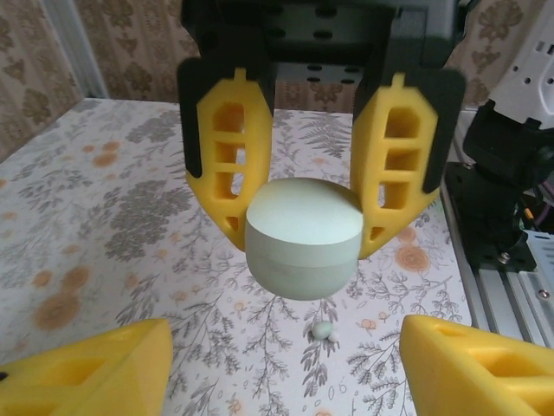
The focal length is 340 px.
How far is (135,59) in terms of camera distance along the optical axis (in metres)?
0.73

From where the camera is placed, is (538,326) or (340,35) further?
(538,326)

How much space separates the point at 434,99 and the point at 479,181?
14.60 inches

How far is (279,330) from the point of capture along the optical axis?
1.108 feet

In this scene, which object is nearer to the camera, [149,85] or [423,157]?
[423,157]

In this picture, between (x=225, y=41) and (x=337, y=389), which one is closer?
(x=225, y=41)

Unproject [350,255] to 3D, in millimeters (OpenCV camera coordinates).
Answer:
(22, 14, 104)

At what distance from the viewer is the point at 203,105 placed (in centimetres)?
10.8

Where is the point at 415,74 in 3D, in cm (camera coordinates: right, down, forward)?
(4.0, -3.9, 9.9)

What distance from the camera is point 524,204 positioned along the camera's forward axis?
0.46m

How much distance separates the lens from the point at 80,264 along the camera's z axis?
1.316 feet

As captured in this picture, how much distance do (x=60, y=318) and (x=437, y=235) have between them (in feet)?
1.46

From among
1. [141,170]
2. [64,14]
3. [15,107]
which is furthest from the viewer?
[64,14]

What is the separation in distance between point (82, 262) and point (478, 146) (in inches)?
18.92

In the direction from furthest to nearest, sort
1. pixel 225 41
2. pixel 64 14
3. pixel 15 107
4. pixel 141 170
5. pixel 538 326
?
pixel 64 14
pixel 15 107
pixel 141 170
pixel 538 326
pixel 225 41

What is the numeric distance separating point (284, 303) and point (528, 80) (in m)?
0.33

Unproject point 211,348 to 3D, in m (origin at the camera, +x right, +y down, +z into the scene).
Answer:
(-0.066, 0.136, 0.325)

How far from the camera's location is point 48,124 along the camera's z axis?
687mm

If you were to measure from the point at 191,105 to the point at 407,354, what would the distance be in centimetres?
9.6

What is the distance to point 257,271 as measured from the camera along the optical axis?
11.0 cm

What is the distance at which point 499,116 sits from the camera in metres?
0.35

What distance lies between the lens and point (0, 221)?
45.8 cm

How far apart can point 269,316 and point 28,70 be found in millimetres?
662
